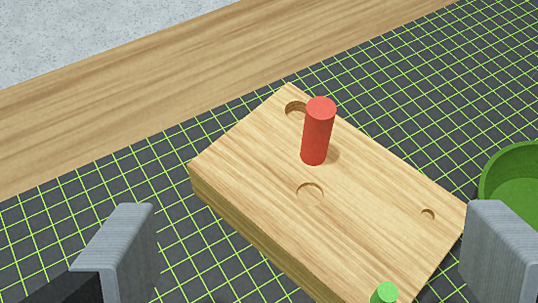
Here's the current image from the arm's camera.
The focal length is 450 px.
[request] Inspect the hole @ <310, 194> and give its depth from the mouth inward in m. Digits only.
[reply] 0.003
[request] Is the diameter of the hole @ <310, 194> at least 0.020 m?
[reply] nope
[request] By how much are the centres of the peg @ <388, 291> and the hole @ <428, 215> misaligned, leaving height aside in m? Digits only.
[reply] 0.047
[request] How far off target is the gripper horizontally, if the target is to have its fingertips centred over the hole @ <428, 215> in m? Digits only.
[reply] 0.071
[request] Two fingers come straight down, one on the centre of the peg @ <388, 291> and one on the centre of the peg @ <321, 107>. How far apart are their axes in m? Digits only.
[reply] 0.075
